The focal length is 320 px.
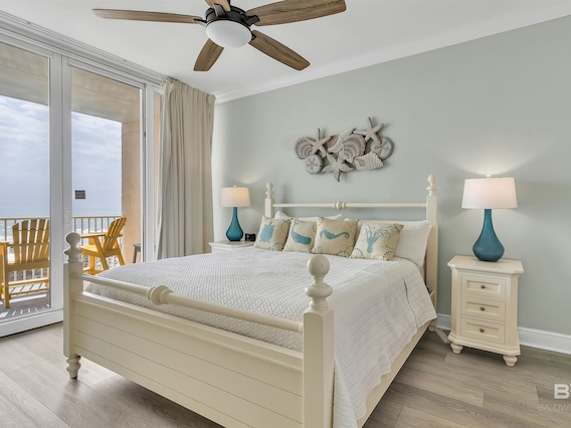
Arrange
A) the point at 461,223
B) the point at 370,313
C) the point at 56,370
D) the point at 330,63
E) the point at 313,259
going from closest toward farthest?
the point at 313,259 → the point at 370,313 → the point at 56,370 → the point at 461,223 → the point at 330,63

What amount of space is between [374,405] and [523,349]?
5.53 ft

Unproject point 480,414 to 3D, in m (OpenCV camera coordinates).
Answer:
(1.00, 1.03, 1.59)

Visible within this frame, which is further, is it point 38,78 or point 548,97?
point 38,78

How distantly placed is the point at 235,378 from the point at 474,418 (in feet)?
4.04

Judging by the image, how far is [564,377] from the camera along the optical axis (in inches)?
75.6

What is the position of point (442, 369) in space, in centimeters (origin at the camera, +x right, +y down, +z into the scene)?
(104, 103, 206)

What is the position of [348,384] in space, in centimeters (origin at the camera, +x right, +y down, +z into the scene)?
(24, 65, 120)

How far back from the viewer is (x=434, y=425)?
4.98ft

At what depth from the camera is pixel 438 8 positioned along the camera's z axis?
2369 mm

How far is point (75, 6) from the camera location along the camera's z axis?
2.49m

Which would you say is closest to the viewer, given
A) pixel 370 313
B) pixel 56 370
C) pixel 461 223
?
pixel 370 313

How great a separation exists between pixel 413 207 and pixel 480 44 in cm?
145

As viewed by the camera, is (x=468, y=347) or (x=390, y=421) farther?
(x=468, y=347)

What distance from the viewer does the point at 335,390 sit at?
114cm

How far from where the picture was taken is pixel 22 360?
2325 mm

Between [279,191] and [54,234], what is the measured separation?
7.39 feet

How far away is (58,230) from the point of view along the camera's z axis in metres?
3.07

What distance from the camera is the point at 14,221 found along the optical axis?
9.52ft

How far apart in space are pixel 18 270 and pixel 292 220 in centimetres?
254

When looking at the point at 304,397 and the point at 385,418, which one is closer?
the point at 304,397

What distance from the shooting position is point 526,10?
2.34 m

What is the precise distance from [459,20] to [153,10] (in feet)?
7.95
